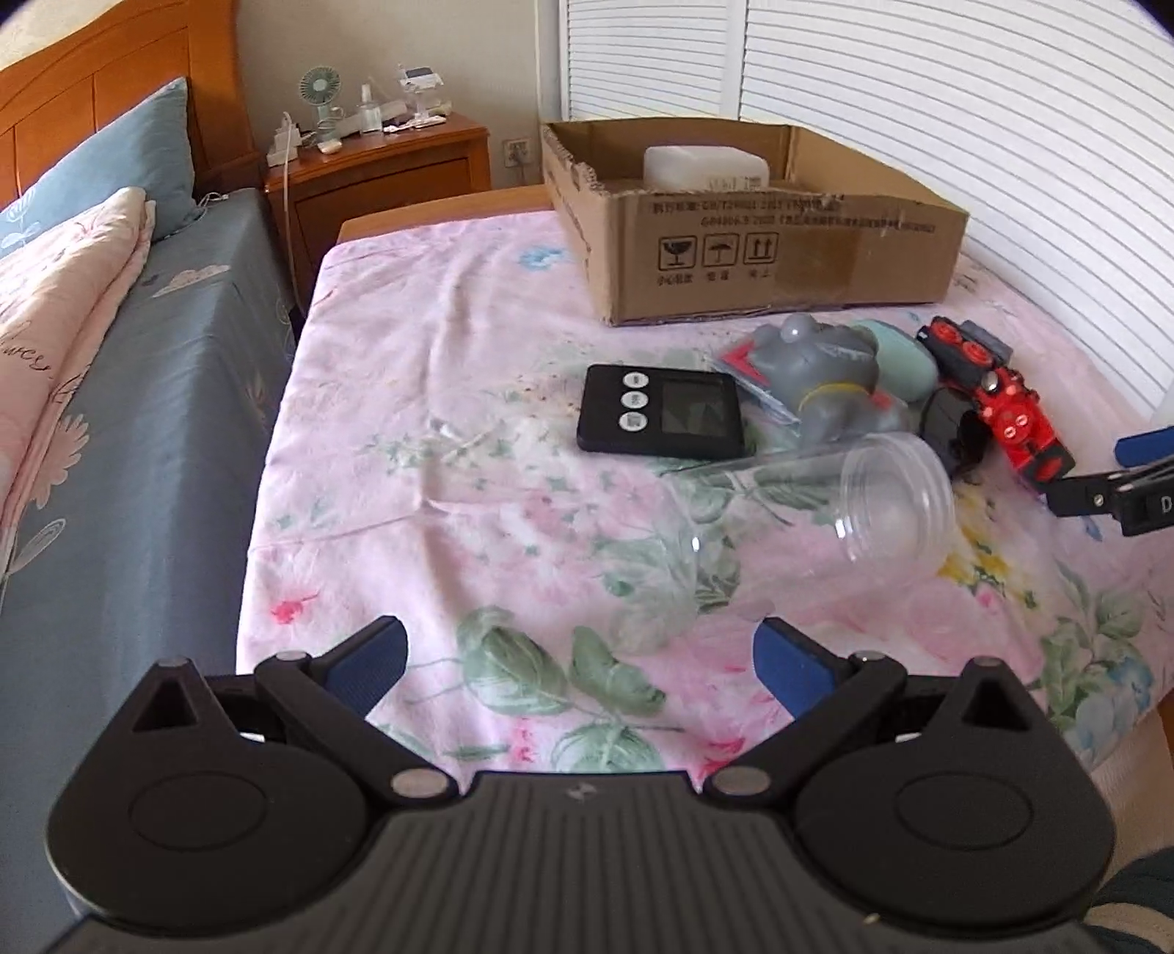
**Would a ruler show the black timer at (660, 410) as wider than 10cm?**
No

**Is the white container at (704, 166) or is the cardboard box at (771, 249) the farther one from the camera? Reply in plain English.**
The white container, it's more distant.

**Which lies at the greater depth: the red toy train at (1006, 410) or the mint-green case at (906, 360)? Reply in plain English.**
The mint-green case sits farther back.

